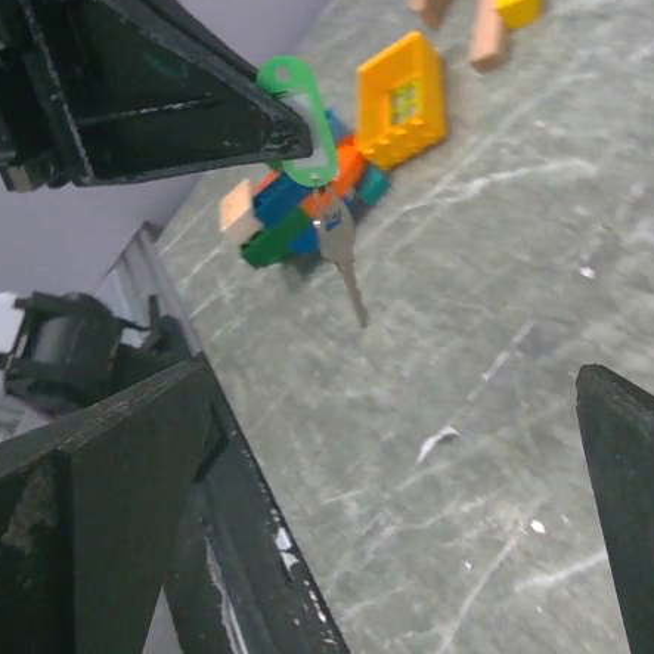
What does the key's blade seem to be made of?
Metal
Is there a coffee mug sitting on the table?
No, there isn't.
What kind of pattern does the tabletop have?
Marble-like, with pale streaks
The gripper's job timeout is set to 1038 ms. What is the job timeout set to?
1038 ms
What is the current distance between the fingertips and the bright green-headed key @ (309, 173)?
121 millimetres
